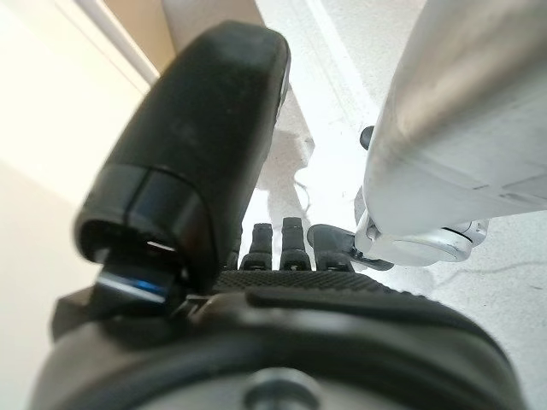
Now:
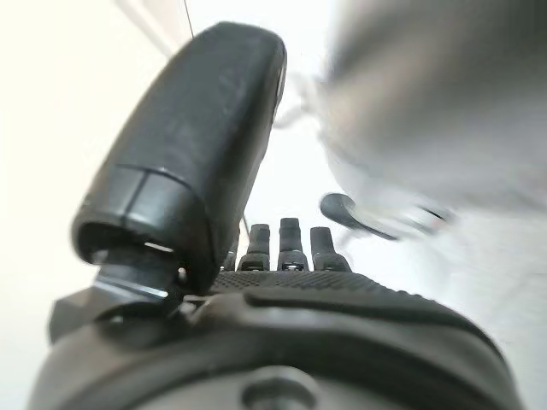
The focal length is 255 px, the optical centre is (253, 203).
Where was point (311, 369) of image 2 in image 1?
on the gripper
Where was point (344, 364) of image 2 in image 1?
on the gripper
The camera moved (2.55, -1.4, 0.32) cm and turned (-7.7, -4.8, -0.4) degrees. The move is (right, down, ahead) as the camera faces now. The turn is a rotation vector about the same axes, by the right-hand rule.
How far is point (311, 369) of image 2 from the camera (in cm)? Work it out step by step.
In image 1: it moves with the camera, so can't triangulate
Depth by eye ≈ 5.1 cm
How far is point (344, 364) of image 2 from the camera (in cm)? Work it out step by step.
In image 1: it moves with the camera, so can't triangulate
Depth by eye ≈ 5.1 cm
